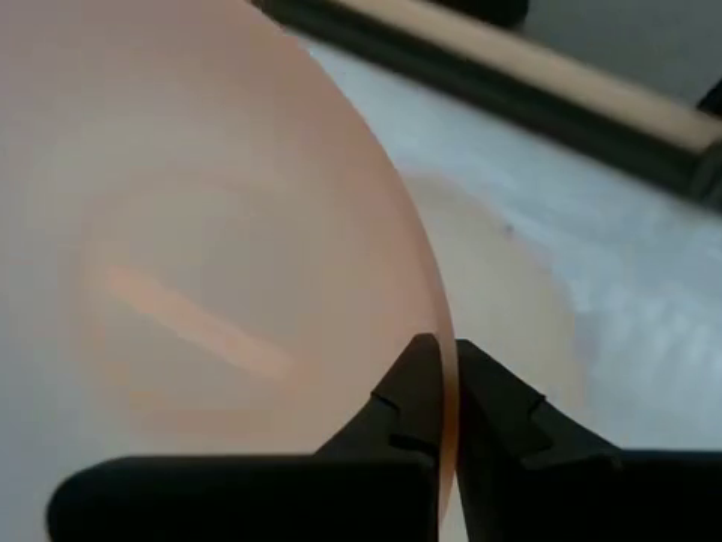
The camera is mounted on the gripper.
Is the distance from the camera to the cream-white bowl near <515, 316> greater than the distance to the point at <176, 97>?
Yep.
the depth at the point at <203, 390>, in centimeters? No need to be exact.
15cm.
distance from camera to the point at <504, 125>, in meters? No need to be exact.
0.27m.
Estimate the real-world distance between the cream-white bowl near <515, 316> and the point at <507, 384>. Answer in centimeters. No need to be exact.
20cm.
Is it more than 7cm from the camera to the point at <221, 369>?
Yep.
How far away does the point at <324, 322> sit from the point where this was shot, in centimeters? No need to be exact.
14cm.
